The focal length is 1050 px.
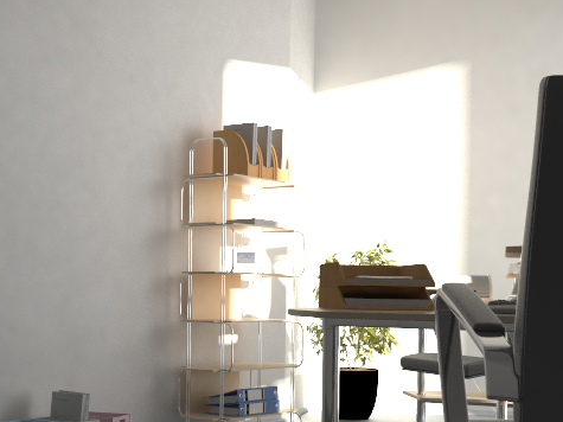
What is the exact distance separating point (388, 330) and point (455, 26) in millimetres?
2057

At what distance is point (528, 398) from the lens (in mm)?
1377

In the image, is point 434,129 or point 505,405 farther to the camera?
point 434,129

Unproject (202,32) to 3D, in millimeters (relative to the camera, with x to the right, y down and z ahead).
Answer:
(-430, -965, 5839)

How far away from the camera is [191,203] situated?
218 inches

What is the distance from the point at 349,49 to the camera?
718 cm

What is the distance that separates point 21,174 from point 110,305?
81 cm

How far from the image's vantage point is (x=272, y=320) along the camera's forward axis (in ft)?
18.2

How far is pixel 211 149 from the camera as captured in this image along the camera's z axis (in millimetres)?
5857

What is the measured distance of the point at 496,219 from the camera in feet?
22.6

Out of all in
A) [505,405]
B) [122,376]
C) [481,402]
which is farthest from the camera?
[122,376]

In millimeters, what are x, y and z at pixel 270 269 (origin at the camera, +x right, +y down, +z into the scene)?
(-63, 348, 6217)

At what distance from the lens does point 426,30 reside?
7082 mm

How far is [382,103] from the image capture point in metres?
7.10

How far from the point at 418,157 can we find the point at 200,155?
1832mm

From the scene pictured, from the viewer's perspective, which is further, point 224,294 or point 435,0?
point 435,0

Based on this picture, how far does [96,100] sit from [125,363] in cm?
131

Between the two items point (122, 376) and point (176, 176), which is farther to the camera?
point (176, 176)

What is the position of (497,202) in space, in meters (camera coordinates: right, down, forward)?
(1.42, -0.06, 6.89)

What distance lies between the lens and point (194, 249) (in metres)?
5.72

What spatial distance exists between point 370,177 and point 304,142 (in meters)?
0.54

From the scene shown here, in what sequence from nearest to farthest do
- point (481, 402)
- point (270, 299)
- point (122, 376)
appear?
point (481, 402), point (122, 376), point (270, 299)

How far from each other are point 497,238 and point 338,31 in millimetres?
1762
